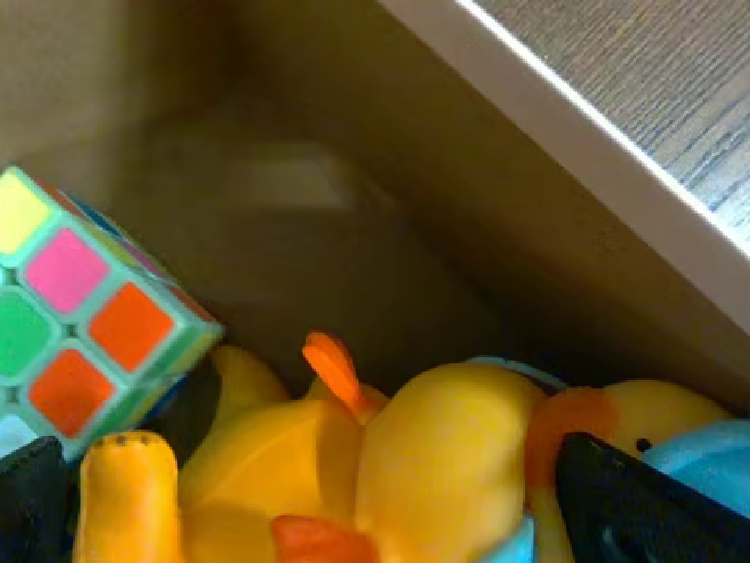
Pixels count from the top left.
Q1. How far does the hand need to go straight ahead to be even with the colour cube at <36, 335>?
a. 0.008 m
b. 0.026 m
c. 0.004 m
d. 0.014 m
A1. b. 0.026 m

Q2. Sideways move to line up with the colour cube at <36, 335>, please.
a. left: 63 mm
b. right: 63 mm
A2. a. left: 63 mm

